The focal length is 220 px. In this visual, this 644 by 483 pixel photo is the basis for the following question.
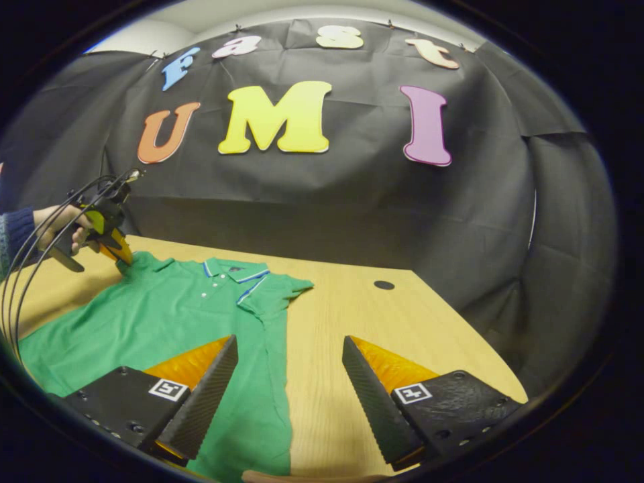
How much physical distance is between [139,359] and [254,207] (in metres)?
0.518

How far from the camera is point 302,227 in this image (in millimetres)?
600

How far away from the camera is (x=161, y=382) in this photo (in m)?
0.054

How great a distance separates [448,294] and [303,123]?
0.736 meters

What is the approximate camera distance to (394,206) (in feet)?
1.837

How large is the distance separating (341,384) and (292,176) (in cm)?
54.2

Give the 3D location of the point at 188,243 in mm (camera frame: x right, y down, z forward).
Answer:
(-457, 6, 638)

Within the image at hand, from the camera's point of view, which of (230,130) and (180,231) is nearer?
(230,130)

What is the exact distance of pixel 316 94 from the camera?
512 mm

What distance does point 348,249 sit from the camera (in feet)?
2.027

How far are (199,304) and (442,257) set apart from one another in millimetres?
638

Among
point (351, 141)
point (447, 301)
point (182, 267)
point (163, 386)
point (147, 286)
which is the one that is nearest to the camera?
point (163, 386)

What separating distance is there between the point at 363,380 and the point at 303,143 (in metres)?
0.599

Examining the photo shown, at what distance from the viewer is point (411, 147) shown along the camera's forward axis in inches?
19.67

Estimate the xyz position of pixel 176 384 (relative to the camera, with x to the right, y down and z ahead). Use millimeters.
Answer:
(-61, 72, 56)

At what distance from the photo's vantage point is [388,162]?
1.718 ft

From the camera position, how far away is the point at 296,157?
54.9cm

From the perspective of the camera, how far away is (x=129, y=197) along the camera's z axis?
0.586 metres

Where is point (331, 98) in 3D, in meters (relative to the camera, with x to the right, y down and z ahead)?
(0.048, -0.489, 0.509)

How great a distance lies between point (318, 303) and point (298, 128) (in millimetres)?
524

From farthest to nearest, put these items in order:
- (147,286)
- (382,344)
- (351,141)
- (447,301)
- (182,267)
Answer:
(447,301)
(351,141)
(182,267)
(147,286)
(382,344)

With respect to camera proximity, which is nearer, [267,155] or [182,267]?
[182,267]

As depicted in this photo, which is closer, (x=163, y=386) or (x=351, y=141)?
(x=163, y=386)
